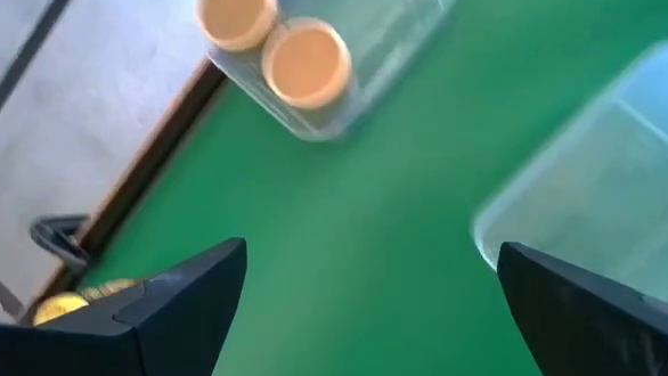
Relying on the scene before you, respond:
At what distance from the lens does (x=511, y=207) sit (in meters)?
0.332

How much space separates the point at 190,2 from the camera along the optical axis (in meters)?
1.301

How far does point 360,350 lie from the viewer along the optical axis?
351 millimetres

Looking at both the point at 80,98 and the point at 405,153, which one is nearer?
the point at 405,153

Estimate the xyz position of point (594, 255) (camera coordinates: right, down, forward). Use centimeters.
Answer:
(22.7, 5.9, 32.0)

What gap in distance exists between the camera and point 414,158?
0.349m

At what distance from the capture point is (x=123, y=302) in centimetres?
6.9

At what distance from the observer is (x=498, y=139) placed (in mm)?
336

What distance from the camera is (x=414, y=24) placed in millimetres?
351

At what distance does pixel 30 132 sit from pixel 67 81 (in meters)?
0.250

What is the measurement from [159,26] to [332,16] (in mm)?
1211

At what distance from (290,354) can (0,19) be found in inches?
72.37

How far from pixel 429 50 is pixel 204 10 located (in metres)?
0.202

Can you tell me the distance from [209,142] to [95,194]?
121.3cm

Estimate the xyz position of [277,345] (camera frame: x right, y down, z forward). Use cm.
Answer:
(-5.7, 15.8, 36.5)

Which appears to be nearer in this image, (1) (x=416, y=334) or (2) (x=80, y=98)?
(1) (x=416, y=334)

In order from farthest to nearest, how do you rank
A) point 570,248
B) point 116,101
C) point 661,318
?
point 116,101, point 570,248, point 661,318

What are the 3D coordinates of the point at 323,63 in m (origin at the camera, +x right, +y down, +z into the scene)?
(-0.007, -0.084, 0.249)

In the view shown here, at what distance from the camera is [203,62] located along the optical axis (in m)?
0.379

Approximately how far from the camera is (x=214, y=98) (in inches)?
15.09

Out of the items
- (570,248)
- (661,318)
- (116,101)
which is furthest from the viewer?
(116,101)

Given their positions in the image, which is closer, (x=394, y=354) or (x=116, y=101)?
(x=394, y=354)

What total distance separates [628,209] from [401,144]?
20.2 centimetres
